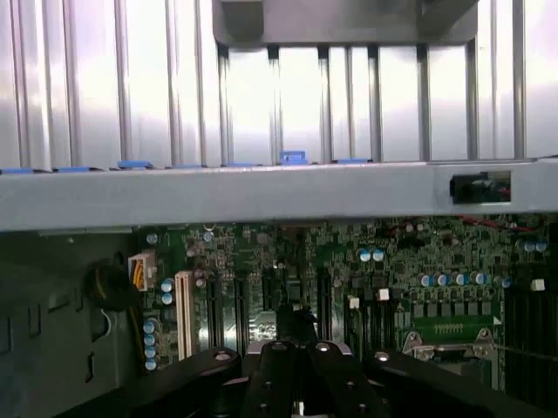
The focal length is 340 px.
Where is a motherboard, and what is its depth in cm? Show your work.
Position in the image: (415, 286)
Edge pixels: (143, 302), (505, 302)
Size in the image = 505 - 143 = 362 px
True size: about 27.4 cm
Depth = focal length * true size / size in the image = 340 * 27.4 / 362 = 25.7 cm
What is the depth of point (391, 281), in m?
0.257
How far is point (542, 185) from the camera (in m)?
0.106
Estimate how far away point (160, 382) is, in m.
0.088
